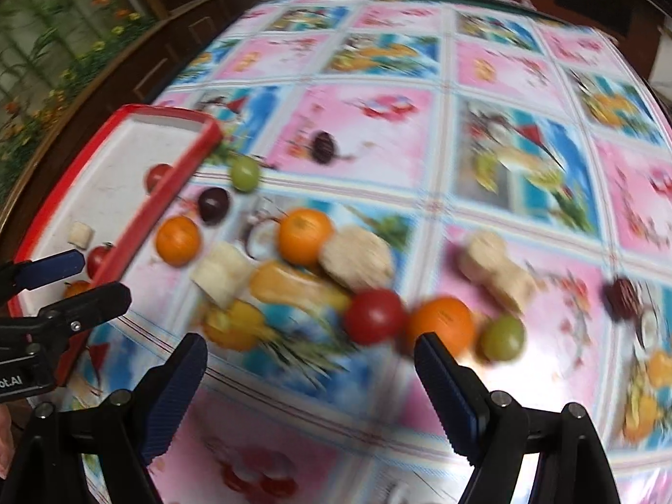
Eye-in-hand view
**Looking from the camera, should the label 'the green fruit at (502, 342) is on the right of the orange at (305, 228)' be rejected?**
no

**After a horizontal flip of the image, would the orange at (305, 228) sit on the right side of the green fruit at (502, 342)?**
yes

